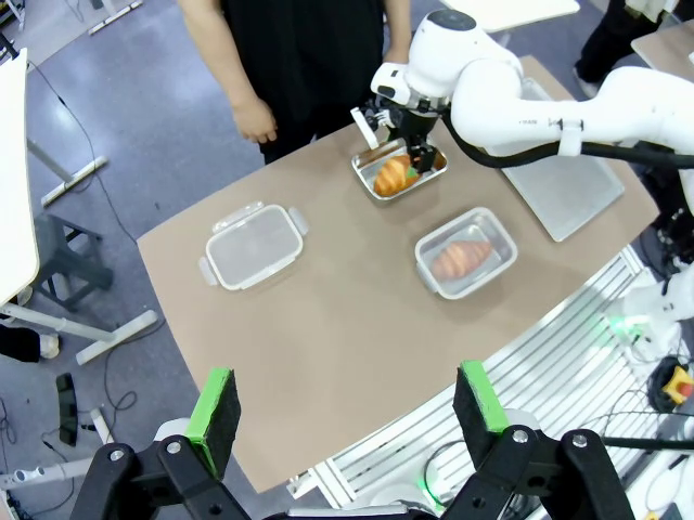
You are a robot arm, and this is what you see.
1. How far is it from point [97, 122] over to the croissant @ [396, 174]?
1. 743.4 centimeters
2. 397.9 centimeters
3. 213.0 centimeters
3
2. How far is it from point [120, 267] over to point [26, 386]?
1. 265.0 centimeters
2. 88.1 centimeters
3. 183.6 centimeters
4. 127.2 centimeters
2
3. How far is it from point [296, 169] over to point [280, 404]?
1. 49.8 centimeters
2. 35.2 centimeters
1
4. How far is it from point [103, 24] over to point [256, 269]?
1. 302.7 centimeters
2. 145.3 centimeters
1
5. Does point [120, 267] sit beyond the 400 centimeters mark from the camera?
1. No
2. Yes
1
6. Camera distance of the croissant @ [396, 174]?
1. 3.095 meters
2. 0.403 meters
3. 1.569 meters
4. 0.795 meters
4
